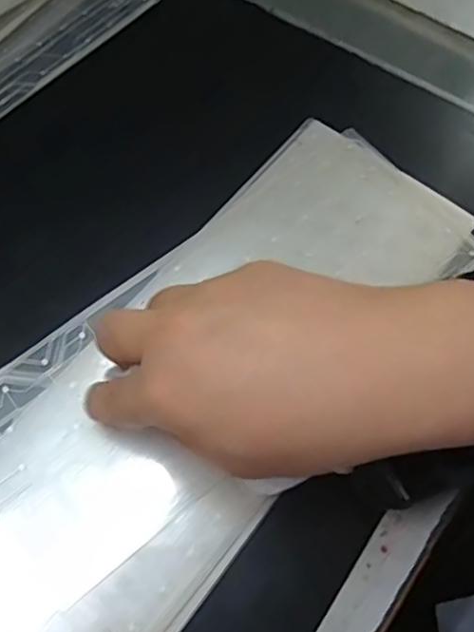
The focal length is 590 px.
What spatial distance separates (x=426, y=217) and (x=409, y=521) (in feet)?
0.533

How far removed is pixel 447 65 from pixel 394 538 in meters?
0.298

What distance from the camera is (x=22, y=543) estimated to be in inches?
10.26

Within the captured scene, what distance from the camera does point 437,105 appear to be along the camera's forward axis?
37.6 centimetres

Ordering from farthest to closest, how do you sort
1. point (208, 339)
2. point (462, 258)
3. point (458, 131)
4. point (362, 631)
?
1. point (458, 131)
2. point (462, 258)
3. point (362, 631)
4. point (208, 339)

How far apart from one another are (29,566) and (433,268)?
0.247 metres

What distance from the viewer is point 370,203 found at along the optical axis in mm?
336

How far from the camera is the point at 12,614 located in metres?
0.249

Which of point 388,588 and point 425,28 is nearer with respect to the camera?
point 388,588

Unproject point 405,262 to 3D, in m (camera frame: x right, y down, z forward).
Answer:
(0.091, -0.029, 0.323)

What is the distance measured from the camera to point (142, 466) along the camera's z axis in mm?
272

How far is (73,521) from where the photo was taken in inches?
10.42

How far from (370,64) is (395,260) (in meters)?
0.149

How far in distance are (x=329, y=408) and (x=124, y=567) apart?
0.416 ft

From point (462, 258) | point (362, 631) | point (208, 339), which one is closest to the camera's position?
point (208, 339)

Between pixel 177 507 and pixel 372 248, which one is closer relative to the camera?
pixel 177 507

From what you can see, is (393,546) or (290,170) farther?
(290,170)

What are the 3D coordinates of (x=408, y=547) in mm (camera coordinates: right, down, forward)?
(77, 104, 267)

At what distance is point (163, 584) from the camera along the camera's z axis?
0.831 ft

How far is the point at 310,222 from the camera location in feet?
1.095

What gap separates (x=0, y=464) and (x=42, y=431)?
23 mm

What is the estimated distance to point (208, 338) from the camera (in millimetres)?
204

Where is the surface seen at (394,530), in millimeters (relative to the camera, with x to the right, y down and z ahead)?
(72, 98, 272)
